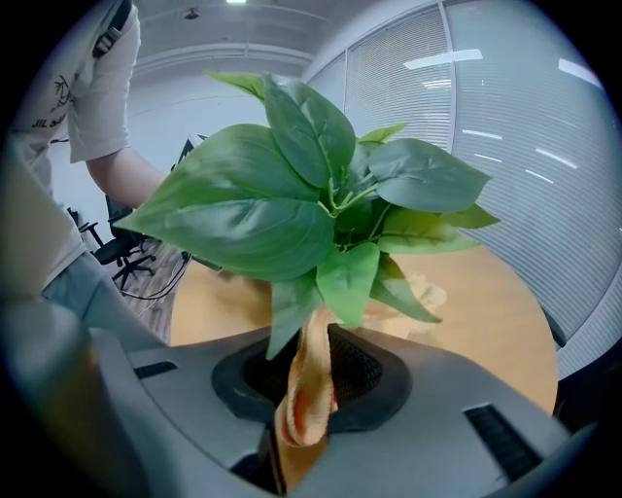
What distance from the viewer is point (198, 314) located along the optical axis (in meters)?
0.157

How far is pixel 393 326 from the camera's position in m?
0.126

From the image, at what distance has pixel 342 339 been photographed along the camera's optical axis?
0.084 m

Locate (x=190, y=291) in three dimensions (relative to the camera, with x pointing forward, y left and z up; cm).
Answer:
(18.4, 19.1, -6.5)

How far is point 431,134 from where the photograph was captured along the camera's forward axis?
0.608 metres

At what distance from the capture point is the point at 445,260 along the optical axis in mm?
291

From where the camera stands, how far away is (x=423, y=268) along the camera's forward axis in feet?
0.884

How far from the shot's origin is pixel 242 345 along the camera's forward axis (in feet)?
0.211

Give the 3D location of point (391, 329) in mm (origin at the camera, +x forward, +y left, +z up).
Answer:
(125, -76, -79)

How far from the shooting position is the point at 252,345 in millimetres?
66

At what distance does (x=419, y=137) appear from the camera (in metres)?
0.675
